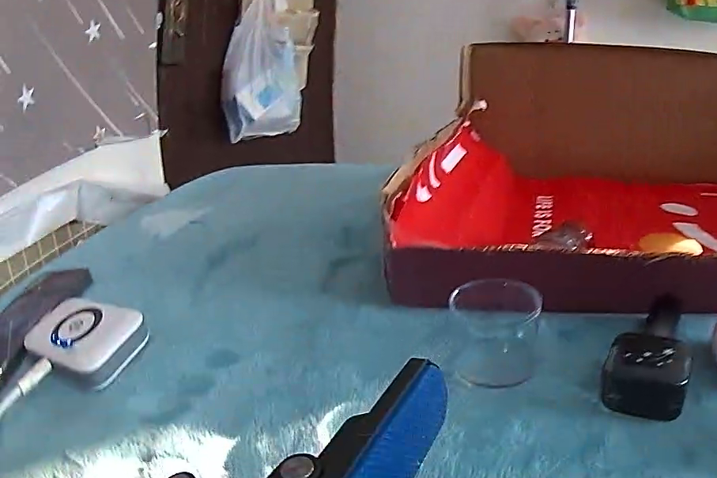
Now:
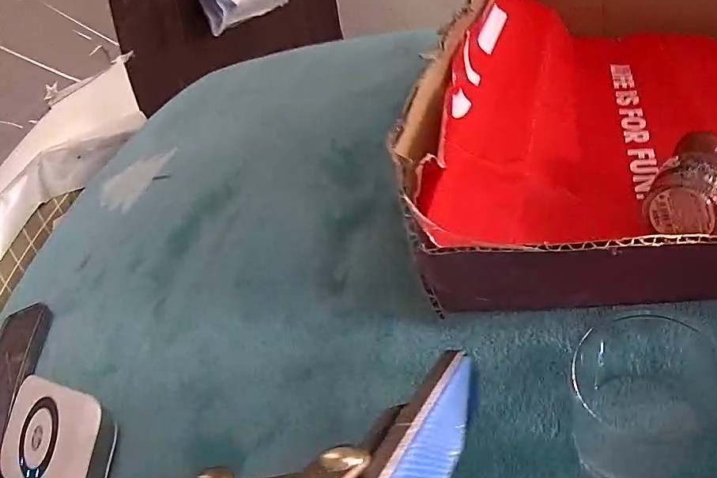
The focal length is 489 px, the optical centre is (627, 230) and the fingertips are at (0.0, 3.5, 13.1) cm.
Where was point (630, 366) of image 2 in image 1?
[503, 334]
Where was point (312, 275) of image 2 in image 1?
[311, 284]
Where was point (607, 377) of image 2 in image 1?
[487, 338]
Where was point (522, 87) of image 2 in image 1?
[469, 195]
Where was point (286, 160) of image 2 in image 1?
[296, 229]
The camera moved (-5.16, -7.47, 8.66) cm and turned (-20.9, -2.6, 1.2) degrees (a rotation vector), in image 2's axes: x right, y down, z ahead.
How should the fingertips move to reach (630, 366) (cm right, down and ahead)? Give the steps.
Same point in image 1: (503, 334)
Lens distortion: small
Corrected for the turn = (503, 334) rotated by (20.9, 2.6, -1.2) degrees = (528, 156)
Parallax in y = 156 - 366 = -210 px
Pixels from centre = 156 - 230 = -74 px
Depth = (focal length * move down - pixels from centre * move ahead) / parallax = (489 * (-7.47) - (-74) * 8.66) / (-210) = (-3652.83 - (-640.84)) / (-210) = -3011.99 / (-210) = 14.3 cm
Right of the camera = (x - centre x) * depth / focal length = (630 - 627) * 14.3 / 489 = 0.1 cm
Down from the camera = (y - centre y) * depth / focal length = (366 - 230) * 14.3 / 489 = 4.0 cm
From the fingertips = (right, down, depth) - fingertips = (0.1, 4.0, 14.3) - (0.0, 3.5, 13.1) = (0.1, 0.5, 1.2) cm
Is that point where the fingertips would close? maybe
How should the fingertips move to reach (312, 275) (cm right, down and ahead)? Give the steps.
Same point in image 1: (311, 284)
Lens distortion: noticeable, but triangulation still works here
Corrected for the turn = (311, 284) rotated by (20.9, 2.6, -1.2) degrees = (334, 110)
Parallax in y = 110 - 275 = -165 px
Pixels from centre = 110 - 230 = -120 px
Depth = (focal length * move down - pixels from centre * move ahead) / parallax = (489 * (-7.47) - (-120) * 8.66) / (-165) = (-3652.83 - (-1039.2)) / (-165) = -2613.63 / (-165) = 15.8 cm
Right of the camera ~ -12.0 cm
Down from the camera ~ 1.7 cm
From the fingertips = (right, down, depth) - fingertips = (-12.0, 1.7, 15.8) - (0.0, 3.5, 13.1) = (-12.0, -1.8, 2.7) cm
Is that point where the fingertips would close? no
